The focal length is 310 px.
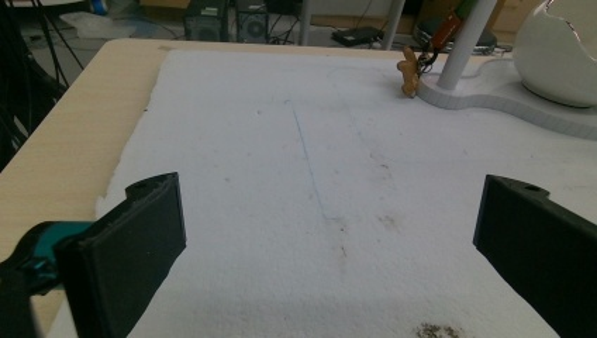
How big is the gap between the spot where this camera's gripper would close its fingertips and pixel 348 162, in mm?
133

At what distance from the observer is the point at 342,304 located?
0.158 m

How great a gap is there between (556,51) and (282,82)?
27.6cm

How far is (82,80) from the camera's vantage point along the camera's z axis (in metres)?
0.332

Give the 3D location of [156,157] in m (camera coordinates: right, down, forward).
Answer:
(-0.104, -0.009, 0.224)

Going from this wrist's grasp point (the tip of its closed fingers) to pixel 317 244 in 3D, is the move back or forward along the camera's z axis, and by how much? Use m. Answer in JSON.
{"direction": "forward", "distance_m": 0.070}

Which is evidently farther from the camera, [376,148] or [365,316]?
[376,148]

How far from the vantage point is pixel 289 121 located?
0.903ft

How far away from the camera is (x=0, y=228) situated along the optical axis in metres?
0.194

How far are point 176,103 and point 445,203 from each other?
0.241m

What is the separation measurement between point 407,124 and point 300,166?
0.415ft

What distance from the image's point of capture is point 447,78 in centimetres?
32.6

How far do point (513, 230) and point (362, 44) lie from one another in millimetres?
2412

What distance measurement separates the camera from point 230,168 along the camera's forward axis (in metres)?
0.224

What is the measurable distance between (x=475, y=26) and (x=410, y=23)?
2412 millimetres

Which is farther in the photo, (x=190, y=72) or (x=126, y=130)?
(x=190, y=72)

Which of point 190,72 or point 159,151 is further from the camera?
point 190,72

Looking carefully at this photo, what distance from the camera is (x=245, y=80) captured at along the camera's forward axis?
323 mm

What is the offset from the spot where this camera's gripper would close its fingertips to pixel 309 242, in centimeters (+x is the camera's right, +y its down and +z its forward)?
(-0.3, 3.7, 7.1)

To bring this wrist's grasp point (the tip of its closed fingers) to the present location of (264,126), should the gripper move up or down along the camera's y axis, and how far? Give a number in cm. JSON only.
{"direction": "up", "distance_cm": 4.5}

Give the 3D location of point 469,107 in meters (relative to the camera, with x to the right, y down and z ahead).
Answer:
(0.188, -0.067, 0.334)

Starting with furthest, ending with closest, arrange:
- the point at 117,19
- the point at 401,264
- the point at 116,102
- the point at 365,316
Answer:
the point at 117,19 → the point at 116,102 → the point at 401,264 → the point at 365,316

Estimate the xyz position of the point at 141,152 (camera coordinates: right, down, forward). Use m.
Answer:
(-0.117, -0.012, 0.226)

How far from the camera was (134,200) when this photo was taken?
0.238 feet

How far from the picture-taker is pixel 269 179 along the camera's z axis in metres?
0.220

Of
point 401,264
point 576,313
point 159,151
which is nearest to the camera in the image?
point 576,313

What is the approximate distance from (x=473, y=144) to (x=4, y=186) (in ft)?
1.249
